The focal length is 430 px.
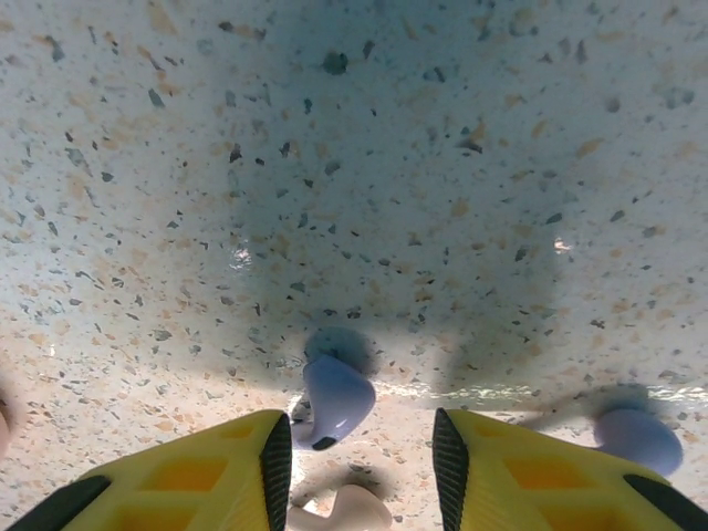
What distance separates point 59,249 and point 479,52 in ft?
0.291

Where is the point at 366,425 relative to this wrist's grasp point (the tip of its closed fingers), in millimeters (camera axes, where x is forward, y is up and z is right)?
(12, -3, 1)

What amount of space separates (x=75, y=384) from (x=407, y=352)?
0.286ft

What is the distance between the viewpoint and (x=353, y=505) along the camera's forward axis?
111 mm

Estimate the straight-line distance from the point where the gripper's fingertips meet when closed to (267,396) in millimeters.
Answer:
26

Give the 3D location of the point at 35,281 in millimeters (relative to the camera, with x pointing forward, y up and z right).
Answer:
(95, -3, -71)

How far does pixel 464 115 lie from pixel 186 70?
1.75 inches

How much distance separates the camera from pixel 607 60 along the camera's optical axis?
0.198 feet

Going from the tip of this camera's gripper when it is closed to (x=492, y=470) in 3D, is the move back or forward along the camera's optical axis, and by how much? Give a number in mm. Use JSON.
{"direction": "back", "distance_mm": 29}

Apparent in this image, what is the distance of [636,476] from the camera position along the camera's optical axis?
61mm

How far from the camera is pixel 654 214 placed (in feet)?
0.231

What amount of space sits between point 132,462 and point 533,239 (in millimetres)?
75

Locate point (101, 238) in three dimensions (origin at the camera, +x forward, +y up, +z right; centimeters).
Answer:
(8.7, 0.6, -5.1)

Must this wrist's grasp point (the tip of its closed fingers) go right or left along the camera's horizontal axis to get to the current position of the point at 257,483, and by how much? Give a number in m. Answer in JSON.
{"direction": "left", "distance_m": 0.017}

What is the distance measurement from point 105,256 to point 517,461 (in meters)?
0.087

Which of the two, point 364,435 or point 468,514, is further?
point 364,435

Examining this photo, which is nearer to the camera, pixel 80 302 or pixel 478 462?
pixel 478 462

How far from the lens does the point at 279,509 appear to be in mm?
83

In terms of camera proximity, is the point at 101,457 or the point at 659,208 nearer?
the point at 659,208

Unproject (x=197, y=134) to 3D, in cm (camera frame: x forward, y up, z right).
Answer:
(7.3, 2.3, -2.7)

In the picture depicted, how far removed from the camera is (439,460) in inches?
3.50

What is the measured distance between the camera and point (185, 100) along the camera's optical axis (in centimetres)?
7.1

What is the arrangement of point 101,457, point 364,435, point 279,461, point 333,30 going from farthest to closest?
point 101,457
point 364,435
point 279,461
point 333,30

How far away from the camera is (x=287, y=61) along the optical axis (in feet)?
0.216

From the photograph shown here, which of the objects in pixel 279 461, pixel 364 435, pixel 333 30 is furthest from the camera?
pixel 364 435

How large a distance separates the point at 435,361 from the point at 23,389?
11.0cm

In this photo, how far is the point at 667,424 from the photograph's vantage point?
0.093 metres
